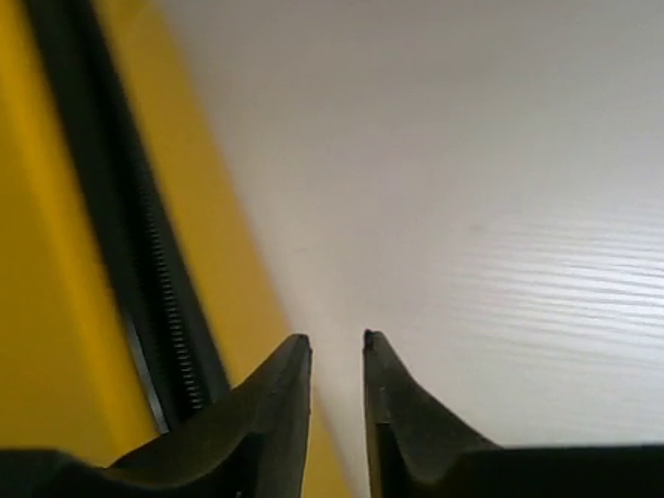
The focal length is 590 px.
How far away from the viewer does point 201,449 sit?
0.078 m

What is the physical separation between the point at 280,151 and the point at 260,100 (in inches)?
1.27

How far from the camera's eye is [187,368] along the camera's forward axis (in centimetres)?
17.8

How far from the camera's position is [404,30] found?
0.986ft

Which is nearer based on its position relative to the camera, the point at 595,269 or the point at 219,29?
the point at 595,269

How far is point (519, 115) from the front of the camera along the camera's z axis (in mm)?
273

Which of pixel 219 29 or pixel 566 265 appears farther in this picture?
pixel 219 29

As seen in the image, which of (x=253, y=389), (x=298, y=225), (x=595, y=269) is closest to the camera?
(x=253, y=389)

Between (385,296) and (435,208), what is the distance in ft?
0.156

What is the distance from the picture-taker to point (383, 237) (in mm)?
282

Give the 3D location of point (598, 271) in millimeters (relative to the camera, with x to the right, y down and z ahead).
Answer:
(114, 10, 248)

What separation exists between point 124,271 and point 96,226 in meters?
0.017

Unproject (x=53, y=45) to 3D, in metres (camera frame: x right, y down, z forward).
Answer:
(-0.091, -0.066, 0.197)

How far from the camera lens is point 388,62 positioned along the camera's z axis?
0.300 meters

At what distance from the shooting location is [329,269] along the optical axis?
287 millimetres

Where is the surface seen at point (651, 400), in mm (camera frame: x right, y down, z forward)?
(130, 61, 231)

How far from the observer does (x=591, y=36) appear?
27.0 cm

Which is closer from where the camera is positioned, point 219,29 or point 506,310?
point 506,310

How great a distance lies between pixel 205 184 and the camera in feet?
0.954

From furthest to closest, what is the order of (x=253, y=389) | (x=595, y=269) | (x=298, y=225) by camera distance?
(x=298, y=225)
(x=595, y=269)
(x=253, y=389)

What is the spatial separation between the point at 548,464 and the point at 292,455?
0.074 m

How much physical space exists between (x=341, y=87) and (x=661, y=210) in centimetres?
16.2

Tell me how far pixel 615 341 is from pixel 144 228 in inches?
7.48
